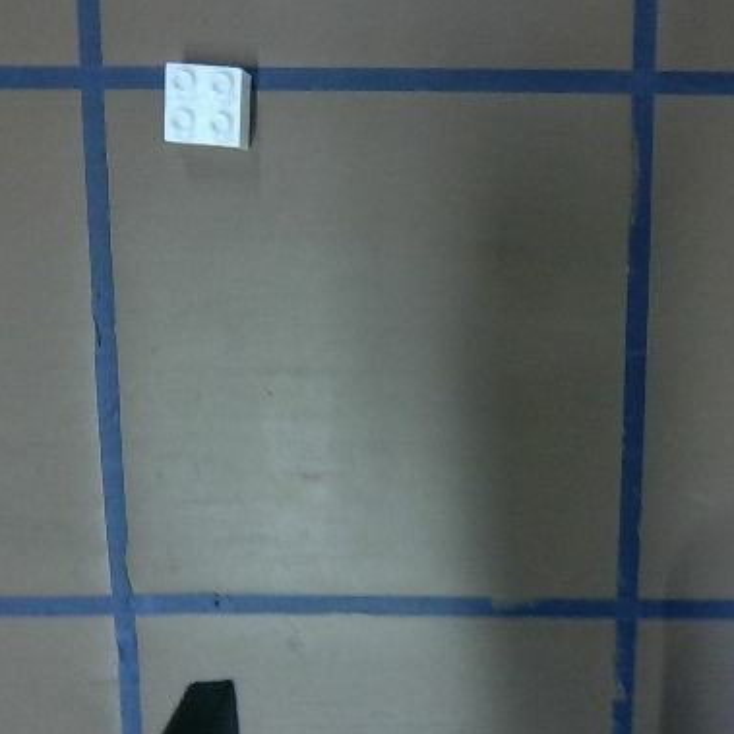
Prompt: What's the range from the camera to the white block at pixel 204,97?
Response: 376 millimetres

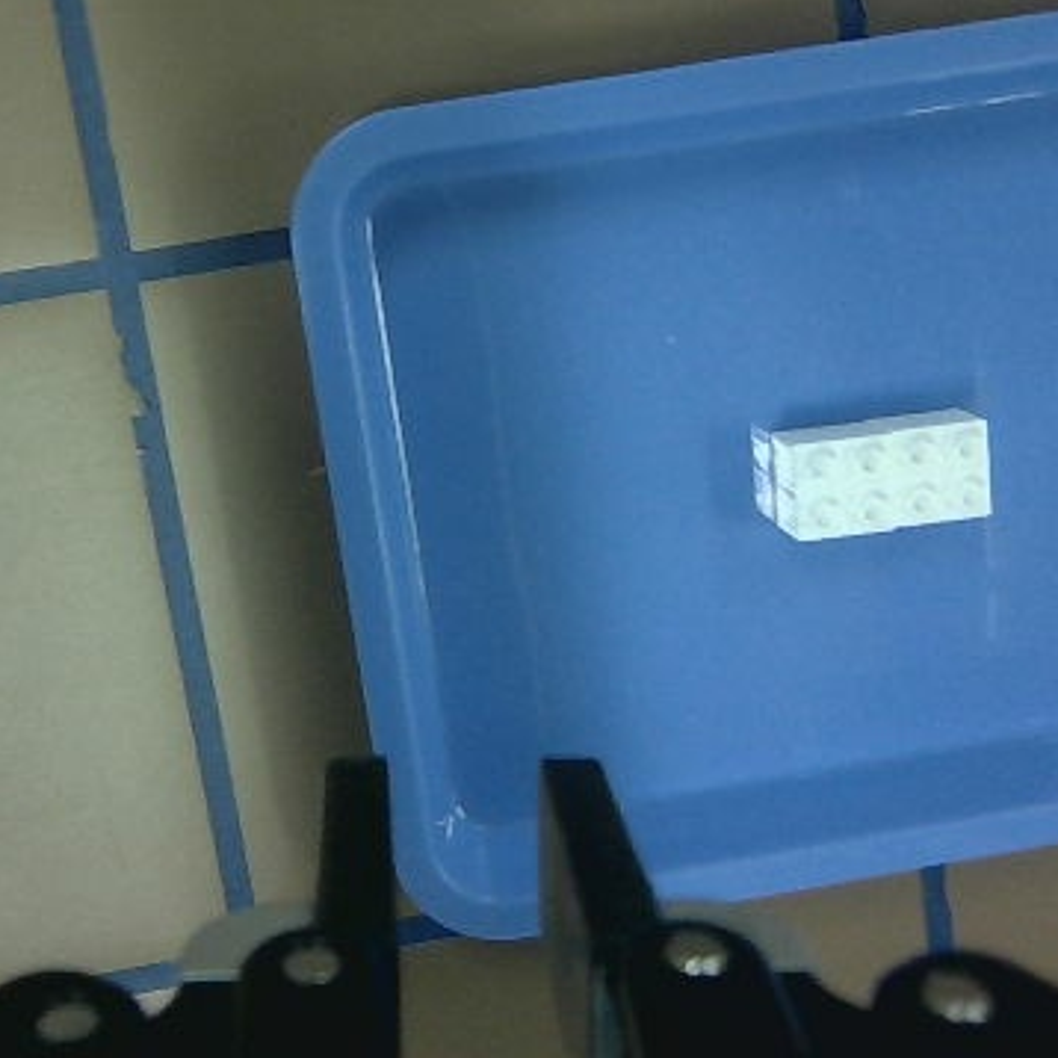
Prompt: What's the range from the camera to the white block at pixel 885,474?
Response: 436 millimetres

